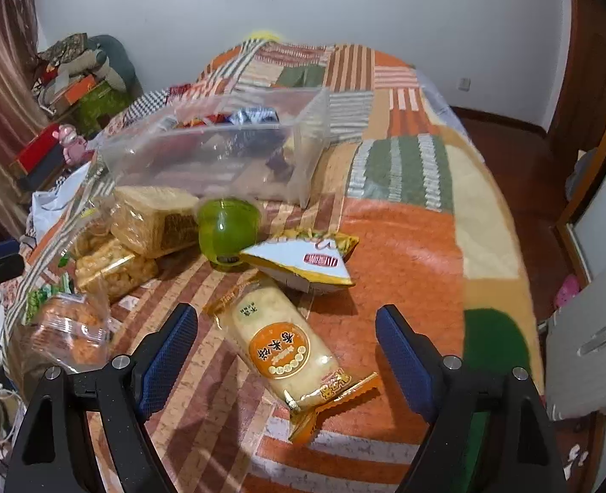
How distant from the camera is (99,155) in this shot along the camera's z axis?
39.9cm

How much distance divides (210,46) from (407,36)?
1162 mm

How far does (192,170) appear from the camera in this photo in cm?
23.0

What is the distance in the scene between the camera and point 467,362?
0.407ft

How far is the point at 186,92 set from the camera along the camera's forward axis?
555 millimetres

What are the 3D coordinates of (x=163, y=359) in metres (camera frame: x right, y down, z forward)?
(-0.045, 0.038, 0.073)

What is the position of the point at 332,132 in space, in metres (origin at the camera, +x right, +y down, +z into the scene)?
(0.046, -0.174, 0.378)

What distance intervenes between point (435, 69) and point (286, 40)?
3.017 ft

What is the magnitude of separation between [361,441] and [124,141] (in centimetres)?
32.0

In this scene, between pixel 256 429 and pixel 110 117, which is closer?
pixel 256 429

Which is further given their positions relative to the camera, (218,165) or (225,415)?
(218,165)

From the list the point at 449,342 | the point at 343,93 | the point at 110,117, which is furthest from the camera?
the point at 110,117

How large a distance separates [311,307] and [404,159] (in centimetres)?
17.5

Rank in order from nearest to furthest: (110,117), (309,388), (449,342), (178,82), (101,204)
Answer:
(309,388), (449,342), (101,204), (110,117), (178,82)

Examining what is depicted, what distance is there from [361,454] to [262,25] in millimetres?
1682

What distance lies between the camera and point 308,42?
1175 mm

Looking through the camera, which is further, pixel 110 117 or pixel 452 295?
pixel 110 117

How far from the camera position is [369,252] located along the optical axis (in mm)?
191

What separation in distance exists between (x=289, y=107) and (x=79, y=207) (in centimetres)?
36.6

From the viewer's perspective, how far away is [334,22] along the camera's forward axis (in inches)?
41.95

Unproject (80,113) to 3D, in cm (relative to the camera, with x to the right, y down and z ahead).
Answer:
(-131.7, -79.3, 100.0)

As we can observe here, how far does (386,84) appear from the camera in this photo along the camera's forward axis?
1.601 ft

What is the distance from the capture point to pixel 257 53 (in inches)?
22.10
